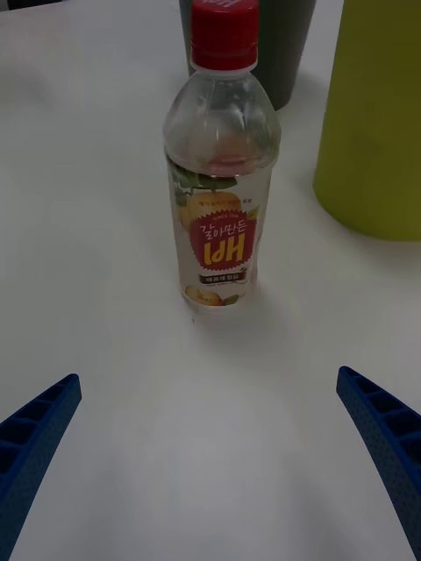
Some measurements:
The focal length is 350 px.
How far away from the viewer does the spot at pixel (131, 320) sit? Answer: About 11.6 in from the camera.
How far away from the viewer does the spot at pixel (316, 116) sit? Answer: About 19.5 in from the camera.
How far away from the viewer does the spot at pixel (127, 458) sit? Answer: About 9.0 in from the camera.
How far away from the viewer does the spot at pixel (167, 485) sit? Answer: About 8.7 in from the camera.
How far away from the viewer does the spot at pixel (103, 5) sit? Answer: About 31.0 in from the camera.
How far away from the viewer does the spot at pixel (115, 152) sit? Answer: About 17.6 in from the camera.
